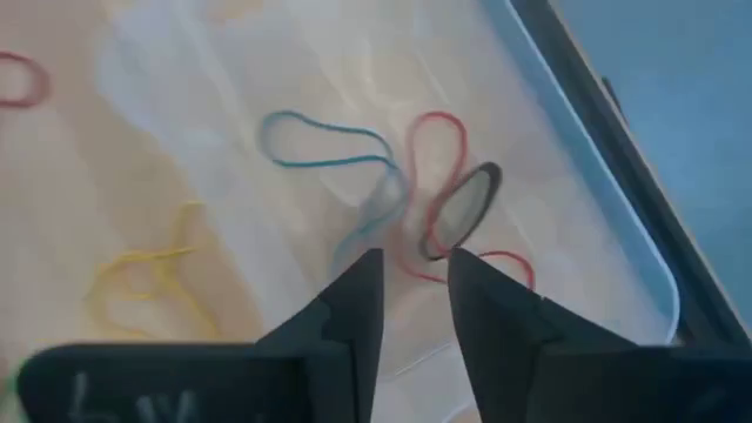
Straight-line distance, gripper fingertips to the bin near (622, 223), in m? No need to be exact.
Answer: 0.17 m
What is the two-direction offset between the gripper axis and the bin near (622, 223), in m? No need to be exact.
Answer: right: 0.13 m, down: 0.03 m
